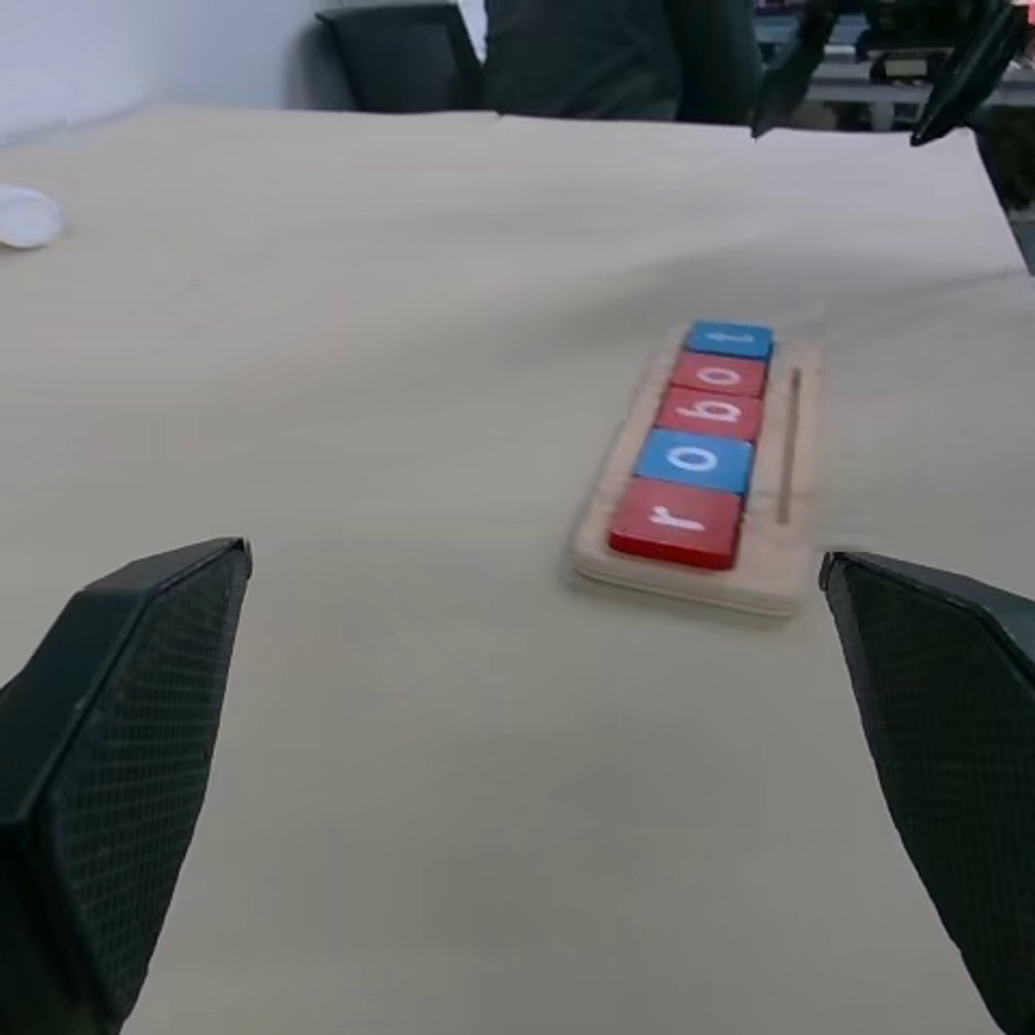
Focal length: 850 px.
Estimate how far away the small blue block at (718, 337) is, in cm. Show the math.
Physical span ≈ 3.3 cm
Opposite edges: (689, 334), (773, 345)
Span in pixels = sqrt((773 - 689)^2 + (345 - 334)^2) = 85 px
Depth = focal length * physical span / span in pixels = 850 * 3.3 / 85 = 33.0 cm
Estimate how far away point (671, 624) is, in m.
0.210
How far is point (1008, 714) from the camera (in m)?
0.068
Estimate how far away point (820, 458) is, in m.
0.265
